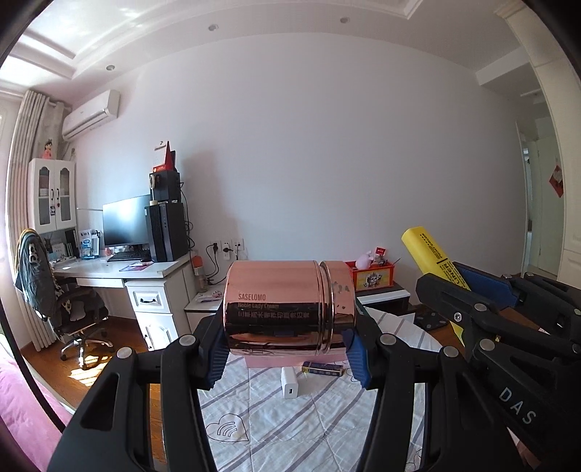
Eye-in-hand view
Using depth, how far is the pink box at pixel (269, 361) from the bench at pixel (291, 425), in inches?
6.3
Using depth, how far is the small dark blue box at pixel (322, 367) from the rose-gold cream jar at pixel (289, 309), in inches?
14.7
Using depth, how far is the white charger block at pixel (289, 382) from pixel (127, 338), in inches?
76.5
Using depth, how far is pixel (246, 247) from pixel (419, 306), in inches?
64.0
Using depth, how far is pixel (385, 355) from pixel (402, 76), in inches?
90.9
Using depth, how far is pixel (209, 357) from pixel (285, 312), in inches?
1.3
